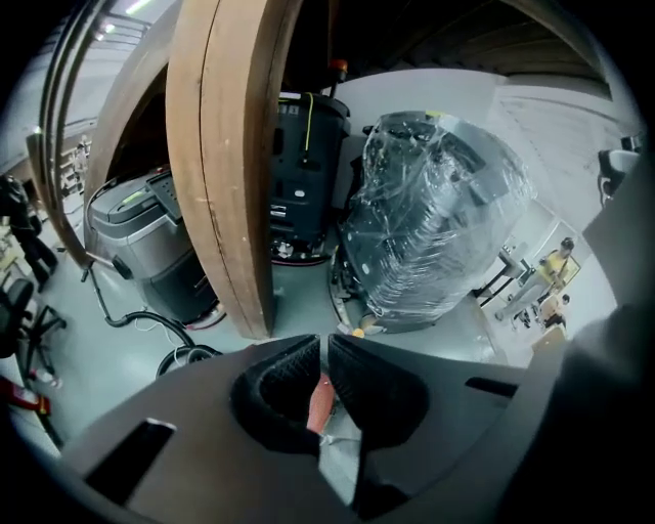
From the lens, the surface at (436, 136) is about 10.7 inches away.
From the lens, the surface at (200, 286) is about 22.1 inches away.
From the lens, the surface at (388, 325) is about 30.6 inches away.
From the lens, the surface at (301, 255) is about 43.3 inches away.
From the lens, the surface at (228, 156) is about 7.0 inches away.
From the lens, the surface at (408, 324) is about 31.6 inches away.
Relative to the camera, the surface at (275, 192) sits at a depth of 31.6 inches.
